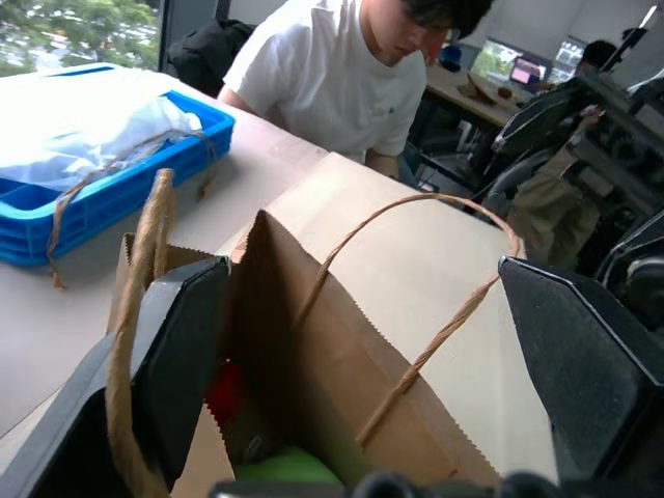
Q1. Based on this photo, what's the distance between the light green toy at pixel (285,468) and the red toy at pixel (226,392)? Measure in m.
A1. ~0.066 m

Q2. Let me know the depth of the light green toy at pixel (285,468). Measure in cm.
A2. ~26.1 cm

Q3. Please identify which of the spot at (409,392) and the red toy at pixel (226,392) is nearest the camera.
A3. the spot at (409,392)

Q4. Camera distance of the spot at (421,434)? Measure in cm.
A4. ~18.9 cm

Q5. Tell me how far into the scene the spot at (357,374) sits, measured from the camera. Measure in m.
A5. ~0.214 m

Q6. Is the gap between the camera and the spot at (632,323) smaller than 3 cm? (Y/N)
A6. N

